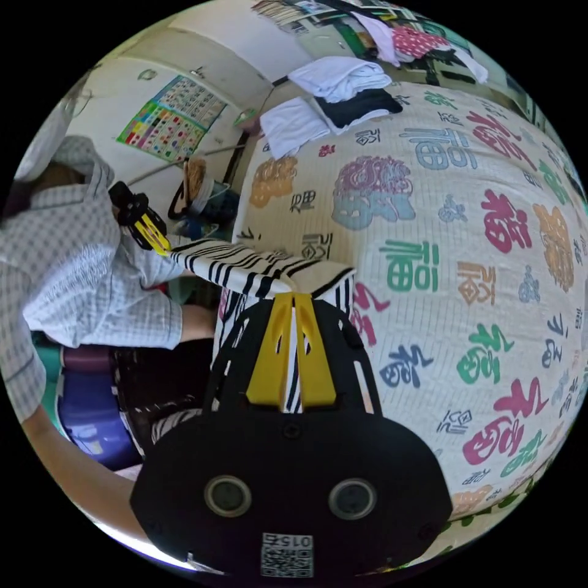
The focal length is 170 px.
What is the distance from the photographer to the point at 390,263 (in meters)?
0.254

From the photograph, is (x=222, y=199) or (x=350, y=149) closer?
(x=350, y=149)

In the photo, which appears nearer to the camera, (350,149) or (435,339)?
(435,339)

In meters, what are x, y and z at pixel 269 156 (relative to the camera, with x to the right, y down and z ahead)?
(-0.083, -0.439, 0.414)

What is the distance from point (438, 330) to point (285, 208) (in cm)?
39.8

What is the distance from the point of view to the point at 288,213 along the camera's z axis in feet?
1.217

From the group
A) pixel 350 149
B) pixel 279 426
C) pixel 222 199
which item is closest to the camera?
pixel 279 426

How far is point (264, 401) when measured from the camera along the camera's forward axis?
59 millimetres

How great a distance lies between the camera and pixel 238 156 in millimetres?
1213

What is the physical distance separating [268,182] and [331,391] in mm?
515

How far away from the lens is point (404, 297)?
0.786ft

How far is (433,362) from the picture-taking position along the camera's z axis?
0.207 metres

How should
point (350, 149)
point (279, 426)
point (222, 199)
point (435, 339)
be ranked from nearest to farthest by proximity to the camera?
point (279, 426) < point (435, 339) < point (350, 149) < point (222, 199)

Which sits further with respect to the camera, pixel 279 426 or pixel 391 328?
pixel 391 328

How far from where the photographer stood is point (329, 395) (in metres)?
0.060

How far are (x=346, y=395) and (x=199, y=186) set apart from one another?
1.246 meters

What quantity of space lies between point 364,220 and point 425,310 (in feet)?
0.612

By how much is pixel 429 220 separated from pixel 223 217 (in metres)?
1.275

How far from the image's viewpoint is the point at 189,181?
2.611ft

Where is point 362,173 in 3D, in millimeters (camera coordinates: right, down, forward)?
(134, -259, 279)

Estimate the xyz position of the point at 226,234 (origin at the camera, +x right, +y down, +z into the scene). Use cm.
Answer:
(-52.0, -48.7, 116.5)

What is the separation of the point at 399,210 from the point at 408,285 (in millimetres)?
134

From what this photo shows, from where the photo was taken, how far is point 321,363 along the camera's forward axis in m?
0.073
